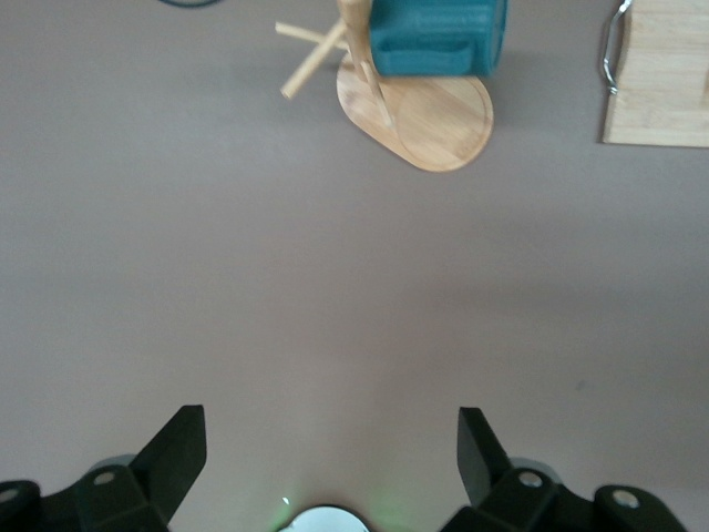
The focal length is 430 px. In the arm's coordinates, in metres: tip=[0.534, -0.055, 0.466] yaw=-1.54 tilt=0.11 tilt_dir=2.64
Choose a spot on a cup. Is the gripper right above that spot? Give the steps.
Cup: pixel (437, 33)
Where the gripper would land: (369, 253)
Offset right in the image ≈ 0.066 m
Offset up in the image ≈ 0.214 m
Image right, in the arm's axes = (cos(yaw), sin(yaw)) = (cos(-1.54), sin(-1.54)) = (0.031, -1.000)
Image up, in the arm's axes = (-sin(yaw), cos(yaw)) = (1.000, 0.031)
Move = offset right × image right + offset up × image up = 0.066 × (0.031, -1.000) + 0.214 × (1.000, 0.031) = (0.216, -0.059) m
Target = tip + move = (0.534, -0.055) + (0.216, -0.059) = (0.750, -0.114) m
Length of the move = √(0.216² + (-0.059)²) = 0.224 m
Lined up (within 0.02 m)? 0.224 ≥ 0.02, so no
